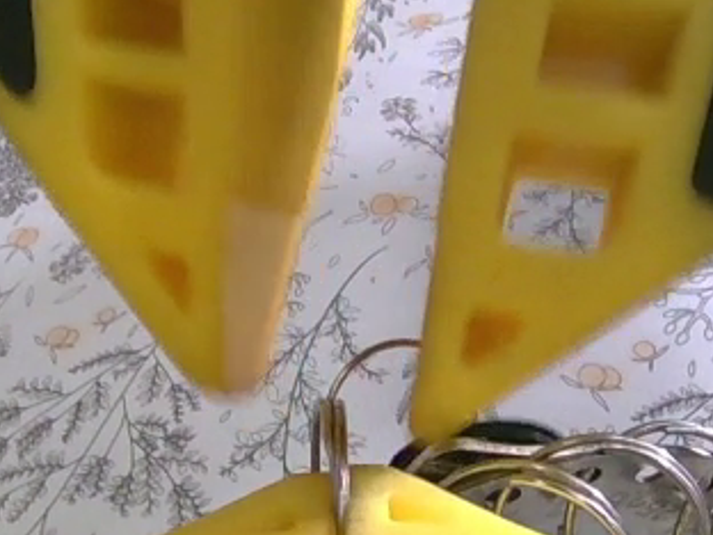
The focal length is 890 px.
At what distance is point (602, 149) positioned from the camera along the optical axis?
0.241 feet

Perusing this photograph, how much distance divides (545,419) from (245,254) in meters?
0.218

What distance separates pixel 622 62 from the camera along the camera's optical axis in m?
0.076

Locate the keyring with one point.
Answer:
(337, 442)

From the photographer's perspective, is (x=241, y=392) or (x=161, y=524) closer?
(x=241, y=392)

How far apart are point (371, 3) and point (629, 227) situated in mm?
433

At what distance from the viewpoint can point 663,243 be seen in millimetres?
74

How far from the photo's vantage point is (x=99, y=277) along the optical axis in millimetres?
370

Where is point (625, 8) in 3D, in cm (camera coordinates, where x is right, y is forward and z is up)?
(2.1, 6.9, 2.0)

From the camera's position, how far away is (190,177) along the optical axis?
8.2 centimetres

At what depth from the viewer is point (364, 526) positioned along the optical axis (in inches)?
3.11

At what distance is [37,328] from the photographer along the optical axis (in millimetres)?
356

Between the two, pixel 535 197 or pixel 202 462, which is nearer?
pixel 202 462

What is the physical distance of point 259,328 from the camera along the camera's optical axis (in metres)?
0.099

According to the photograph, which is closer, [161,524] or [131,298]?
[131,298]

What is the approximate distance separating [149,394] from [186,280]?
0.815ft

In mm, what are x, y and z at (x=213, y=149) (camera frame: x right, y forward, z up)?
(-13, 81, 11)
